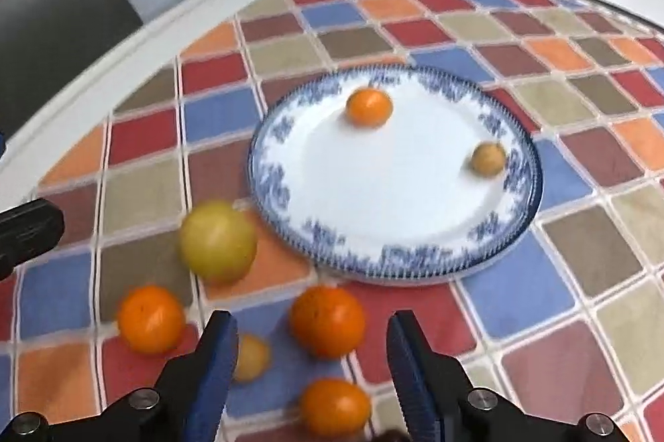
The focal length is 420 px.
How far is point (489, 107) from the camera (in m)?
0.317
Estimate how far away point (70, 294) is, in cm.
25.5
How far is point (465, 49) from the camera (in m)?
0.395
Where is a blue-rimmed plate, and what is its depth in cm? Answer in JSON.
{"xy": [390, 203], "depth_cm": 27.5}
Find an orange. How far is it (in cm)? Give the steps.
Location: (326, 318)
Endpoints: (303, 292), (352, 350)
Apparent span = sqrt((352 - 303)**2 + (350 - 292)**2) = 76 px
Physical span ~ 3.8 cm
Distance from the camera = focal length * physical span / apparent span = 420 * 3.8 / 76 = 21.0 cm
